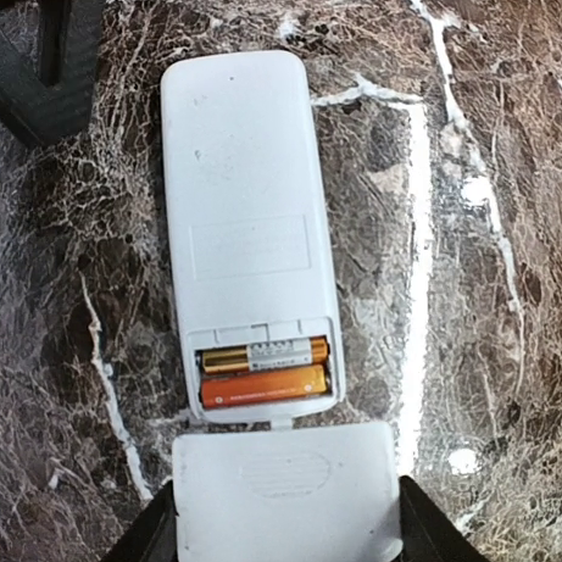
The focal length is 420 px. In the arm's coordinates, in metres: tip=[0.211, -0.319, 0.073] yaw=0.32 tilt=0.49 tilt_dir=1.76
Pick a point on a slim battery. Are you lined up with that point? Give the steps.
Slim battery: at (284, 384)
Where the gripper would land: (291, 498)
Offset right in the image ≈ 0.002 m
Offset up in the image ≈ 0.021 m
Image right, in the arm's axes = (cos(yaw), sin(yaw)) = (cos(0.32), sin(0.32)) = (0.949, 0.315)
Image up, in the arm's axes = (-sin(yaw), cos(yaw)) = (-0.315, 0.949)
Move = offset right * image right + offset up * image up = 0.002 * (0.949, 0.315) + 0.021 * (-0.315, 0.949) = (-0.005, 0.021) m
Goal = tip + move = (0.211, -0.319) + (-0.005, 0.021) = (0.206, -0.298) m
Distance to move = sqrt((-0.005)^2 + 0.021^2) = 0.022 m
Lined up (within 0.02 m)? 0.022 >= 0.02, so no
